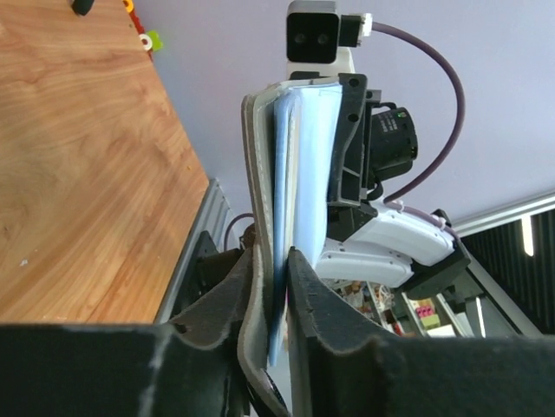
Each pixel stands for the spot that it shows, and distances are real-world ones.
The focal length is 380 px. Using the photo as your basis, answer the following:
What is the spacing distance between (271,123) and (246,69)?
62.6cm

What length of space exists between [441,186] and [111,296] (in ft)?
2.300

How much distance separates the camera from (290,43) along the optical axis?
30.1cm

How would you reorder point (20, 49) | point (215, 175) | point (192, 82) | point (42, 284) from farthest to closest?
1. point (215, 175)
2. point (192, 82)
3. point (20, 49)
4. point (42, 284)

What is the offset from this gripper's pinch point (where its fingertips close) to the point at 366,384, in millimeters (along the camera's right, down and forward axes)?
(11, 0, -108)

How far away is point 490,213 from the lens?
83.3 centimetres

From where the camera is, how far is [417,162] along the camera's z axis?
0.781 metres

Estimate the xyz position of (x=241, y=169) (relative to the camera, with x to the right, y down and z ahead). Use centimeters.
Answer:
(-7.5, -8.0, 78.6)

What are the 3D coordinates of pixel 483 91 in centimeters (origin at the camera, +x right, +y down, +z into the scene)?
(39.8, -22.6, 72.2)

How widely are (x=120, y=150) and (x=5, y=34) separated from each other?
6.14 inches

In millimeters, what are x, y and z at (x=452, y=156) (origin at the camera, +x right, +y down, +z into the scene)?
(363, -107, 778)

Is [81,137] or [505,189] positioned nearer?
[81,137]

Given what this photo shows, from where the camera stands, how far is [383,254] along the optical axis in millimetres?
523

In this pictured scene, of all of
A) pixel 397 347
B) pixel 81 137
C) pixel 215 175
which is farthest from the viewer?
pixel 215 175

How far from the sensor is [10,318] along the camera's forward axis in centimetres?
23.4

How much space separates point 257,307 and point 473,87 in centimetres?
77.4

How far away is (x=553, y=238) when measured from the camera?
3492 millimetres

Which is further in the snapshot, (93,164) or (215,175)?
(215,175)

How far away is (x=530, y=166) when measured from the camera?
78.7 cm

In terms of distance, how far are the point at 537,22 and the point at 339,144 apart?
663 mm

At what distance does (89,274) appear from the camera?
319mm

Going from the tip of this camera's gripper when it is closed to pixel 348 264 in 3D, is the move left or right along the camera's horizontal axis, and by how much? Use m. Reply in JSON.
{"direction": "right", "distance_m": 0.099}

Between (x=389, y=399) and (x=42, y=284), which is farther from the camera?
(x=42, y=284)

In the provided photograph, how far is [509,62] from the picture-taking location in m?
0.697

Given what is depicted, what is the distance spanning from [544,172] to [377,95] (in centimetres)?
69.4

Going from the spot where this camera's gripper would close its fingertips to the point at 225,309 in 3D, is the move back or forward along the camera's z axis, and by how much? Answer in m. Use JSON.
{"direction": "back", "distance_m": 0.063}

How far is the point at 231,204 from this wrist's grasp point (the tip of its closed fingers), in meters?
0.676
